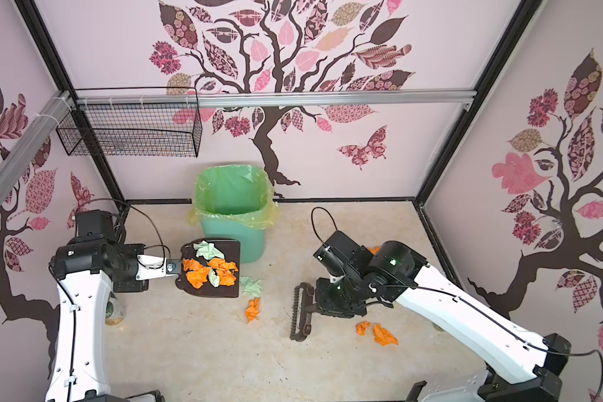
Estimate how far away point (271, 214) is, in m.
0.892
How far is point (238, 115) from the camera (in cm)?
100.4
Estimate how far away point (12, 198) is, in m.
0.725
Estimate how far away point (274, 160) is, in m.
1.152
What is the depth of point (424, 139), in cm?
110.6
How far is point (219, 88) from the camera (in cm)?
93.2
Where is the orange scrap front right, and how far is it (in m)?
(381, 334), 0.877 m
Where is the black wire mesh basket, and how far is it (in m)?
(175, 131), 0.839 m
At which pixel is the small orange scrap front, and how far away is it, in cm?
(361, 328), 89.8 cm
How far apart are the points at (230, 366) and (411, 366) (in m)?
0.485
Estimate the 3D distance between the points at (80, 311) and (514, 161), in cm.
104.0
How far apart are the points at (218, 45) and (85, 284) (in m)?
0.697
